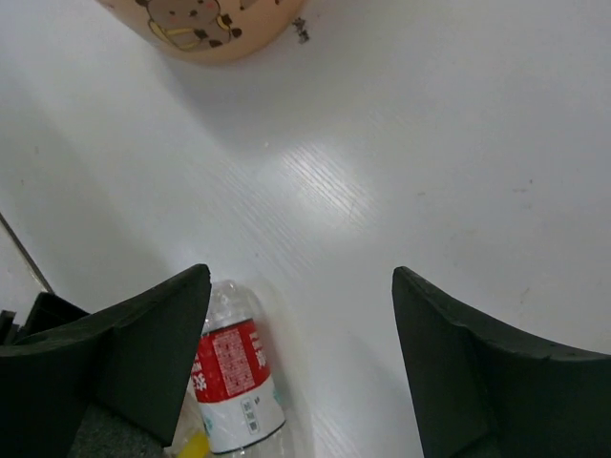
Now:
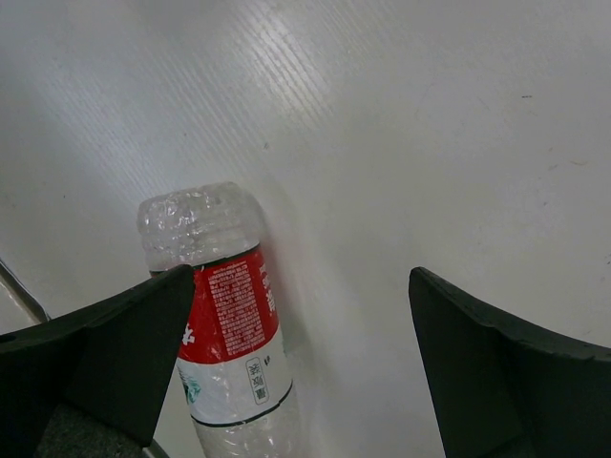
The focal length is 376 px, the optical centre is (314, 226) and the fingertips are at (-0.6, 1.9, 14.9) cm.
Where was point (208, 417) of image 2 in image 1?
[217, 445]
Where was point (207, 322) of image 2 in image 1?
[213, 371]
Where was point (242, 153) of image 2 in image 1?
[240, 261]
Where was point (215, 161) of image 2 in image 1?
[223, 269]
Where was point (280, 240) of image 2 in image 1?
[272, 320]
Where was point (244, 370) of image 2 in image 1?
[240, 407]
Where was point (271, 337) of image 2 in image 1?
[260, 383]
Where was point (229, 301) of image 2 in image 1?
[226, 356]
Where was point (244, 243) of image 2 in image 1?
[239, 318]
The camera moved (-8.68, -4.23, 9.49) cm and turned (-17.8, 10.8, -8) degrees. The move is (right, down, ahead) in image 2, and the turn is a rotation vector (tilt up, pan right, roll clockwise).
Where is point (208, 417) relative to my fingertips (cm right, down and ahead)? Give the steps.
In image 1: (217, 445)
Lens distortion: small
With the camera's turn undone = (217, 445) rotated by (17.8, -10.8, 8) degrees = (132, 300)
Disparity in y = 300 - 417 = -117 px
Pixels from centre = 300 - 226 = 74 px
Depth = (focal length × move down - pixels from centre × move ahead) / disparity = (376 × (-4.23) - 74 × 9.49) / (-117) = (-1590.48 - 702.26) / (-117) = -2292.74 / (-117) = 19.6 cm
Right of the camera ≈ -5.6 cm
Down from the camera ≈ 10.1 cm
Offset = (right, down, depth) - fingertips = (-5.6, 10.1, 19.6) - (-0.6, 1.9, 14.9) = (-5.0, 8.2, 4.7) cm
If I closed now, would that point be between the fingertips? no
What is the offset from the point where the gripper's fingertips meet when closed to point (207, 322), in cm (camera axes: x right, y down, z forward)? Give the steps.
In image 1: (213, 371)
Lens distortion: small
With the camera's turn undone = (213, 371) rotated by (17.8, -10.8, 8) degrees = (129, 233)
Disparity in y = 233 - 322 = -89 px
Pixels from centre = 233 - 226 = 7 px
Depth = (focal length × move down - pixels from centre × move ahead) / disparity = (376 × (-4.23) - 7 × 9.49) / (-89) = (-1590.48 - 66.43) / (-89) = -1656.91 / (-89) = 18.6 cm
Right of the camera = (x - centre x) × depth / focal length = (207 - 314) × 18.6 / 376 = -5.3 cm
Down from the camera = (y - centre y) × depth / focal length = (322 - 226) × 18.6 / 376 = 4.7 cm
Offset = (right, down, depth) - fingertips = (-5.3, 4.7, 18.6) - (-0.6, 1.9, 14.9) = (-4.7, 2.8, 3.7) cm
If I closed now, would that point be between the fingertips? no
